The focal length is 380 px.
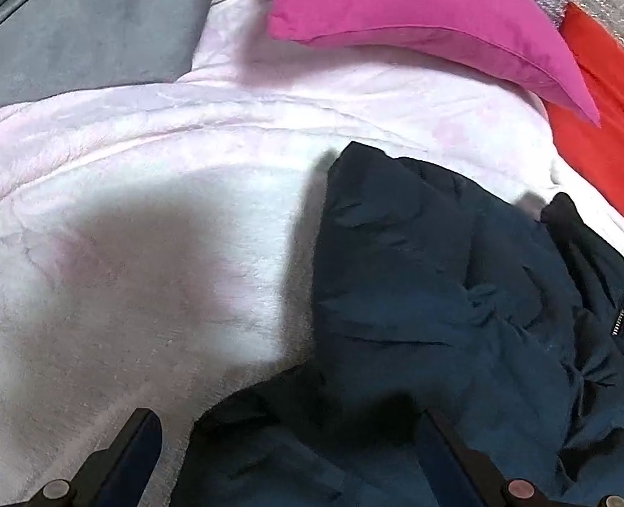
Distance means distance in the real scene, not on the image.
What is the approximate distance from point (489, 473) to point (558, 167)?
0.506 metres

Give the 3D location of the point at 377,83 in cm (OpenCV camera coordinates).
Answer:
(6.8, -17.6, 35.1)

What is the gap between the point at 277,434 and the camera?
0.132m

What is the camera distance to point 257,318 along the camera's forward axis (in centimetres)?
17.9

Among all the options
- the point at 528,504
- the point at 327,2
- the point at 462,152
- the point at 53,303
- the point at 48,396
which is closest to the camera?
the point at 528,504

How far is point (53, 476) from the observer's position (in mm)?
106

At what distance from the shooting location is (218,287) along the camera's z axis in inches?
7.16

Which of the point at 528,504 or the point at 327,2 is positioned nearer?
the point at 528,504

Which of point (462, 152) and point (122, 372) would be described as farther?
point (462, 152)

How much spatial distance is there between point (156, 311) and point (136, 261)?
0.031 metres

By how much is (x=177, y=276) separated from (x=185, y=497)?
106 millimetres

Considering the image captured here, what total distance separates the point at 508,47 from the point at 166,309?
35.6 cm

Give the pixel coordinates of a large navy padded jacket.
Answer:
(456, 334)

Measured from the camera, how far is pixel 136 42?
11.11 inches

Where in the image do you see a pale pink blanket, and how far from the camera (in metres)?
(42,286), 0.155 metres

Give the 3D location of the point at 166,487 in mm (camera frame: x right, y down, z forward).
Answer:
(-59, 93, 121)

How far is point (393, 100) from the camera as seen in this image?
35.2cm

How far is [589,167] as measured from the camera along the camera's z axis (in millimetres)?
503

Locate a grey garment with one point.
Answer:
(91, 5)

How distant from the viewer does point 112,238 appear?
18.1 cm
